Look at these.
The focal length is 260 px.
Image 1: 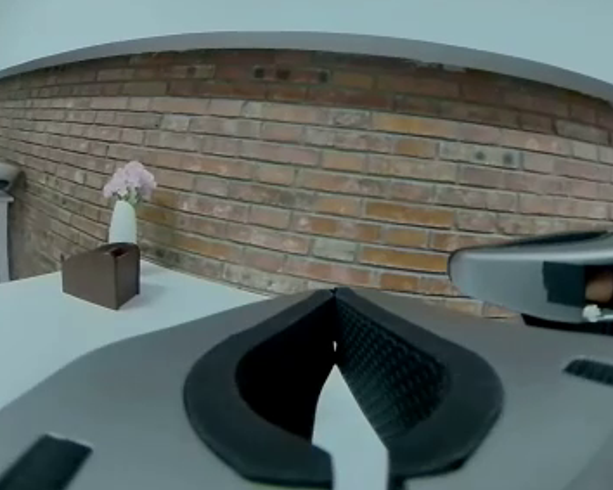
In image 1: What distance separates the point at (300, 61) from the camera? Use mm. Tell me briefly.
Roughly 604 mm.
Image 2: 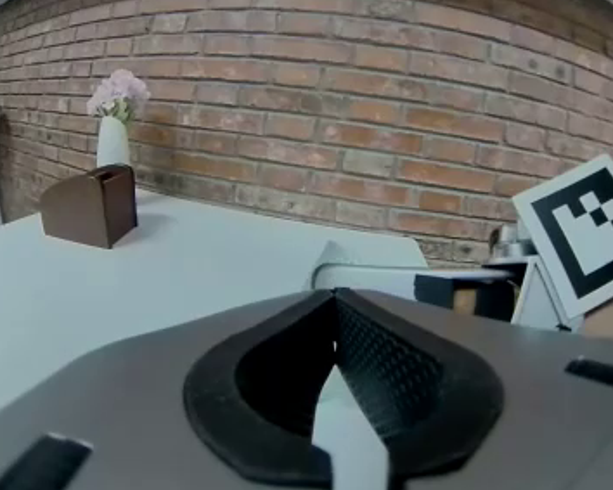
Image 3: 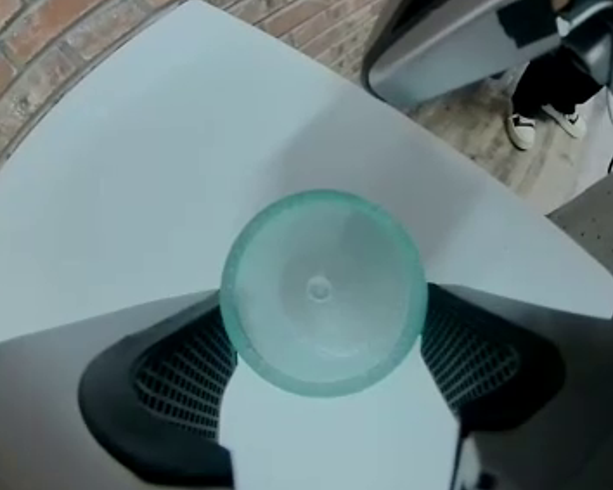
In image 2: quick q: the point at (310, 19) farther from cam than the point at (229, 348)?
Yes
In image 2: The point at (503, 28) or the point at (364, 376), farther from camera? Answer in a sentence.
The point at (503, 28) is the more distant one.
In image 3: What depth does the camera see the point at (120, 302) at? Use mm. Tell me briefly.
Roughly 192 mm from the viewpoint.
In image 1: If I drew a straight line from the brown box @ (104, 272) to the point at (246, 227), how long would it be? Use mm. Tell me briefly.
Straight line: 361 mm.
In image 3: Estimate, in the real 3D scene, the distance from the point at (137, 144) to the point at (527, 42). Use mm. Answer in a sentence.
I'd say 296 mm.
